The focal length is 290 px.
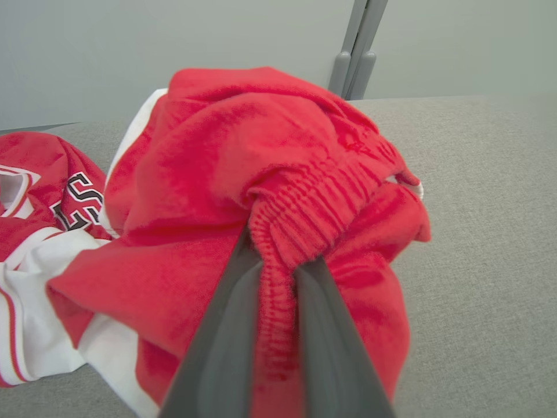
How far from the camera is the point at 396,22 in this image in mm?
652

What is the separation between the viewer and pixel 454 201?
1.066 ft

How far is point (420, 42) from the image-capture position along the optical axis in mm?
709

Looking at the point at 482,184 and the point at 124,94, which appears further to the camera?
the point at 124,94

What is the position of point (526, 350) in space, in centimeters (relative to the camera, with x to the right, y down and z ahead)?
(22.5, 12.9, 25.7)

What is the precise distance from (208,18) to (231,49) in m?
0.082

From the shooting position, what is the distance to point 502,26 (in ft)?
2.293

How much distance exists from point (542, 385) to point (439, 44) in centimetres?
77.4

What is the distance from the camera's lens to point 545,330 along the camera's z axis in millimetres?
267

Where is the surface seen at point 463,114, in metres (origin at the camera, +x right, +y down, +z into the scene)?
(0.280, -0.144, 0.428)

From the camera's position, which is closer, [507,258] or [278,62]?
[507,258]

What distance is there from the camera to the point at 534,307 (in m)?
0.276

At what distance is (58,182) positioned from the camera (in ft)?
0.814

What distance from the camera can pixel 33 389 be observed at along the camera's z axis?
0.208 m

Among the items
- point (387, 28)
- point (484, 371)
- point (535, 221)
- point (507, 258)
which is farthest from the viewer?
point (387, 28)

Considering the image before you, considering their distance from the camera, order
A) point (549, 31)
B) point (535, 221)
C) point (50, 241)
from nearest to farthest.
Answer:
point (50, 241), point (535, 221), point (549, 31)

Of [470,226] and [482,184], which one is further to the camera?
[482,184]

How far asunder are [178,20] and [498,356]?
722 millimetres

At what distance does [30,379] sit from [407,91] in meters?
0.976

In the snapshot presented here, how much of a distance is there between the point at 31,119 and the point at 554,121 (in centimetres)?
109.5

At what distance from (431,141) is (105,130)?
16.65 inches

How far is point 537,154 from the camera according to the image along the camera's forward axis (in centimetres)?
38.6

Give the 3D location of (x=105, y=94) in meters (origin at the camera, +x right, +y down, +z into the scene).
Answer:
(-0.424, -0.281, 0.663)
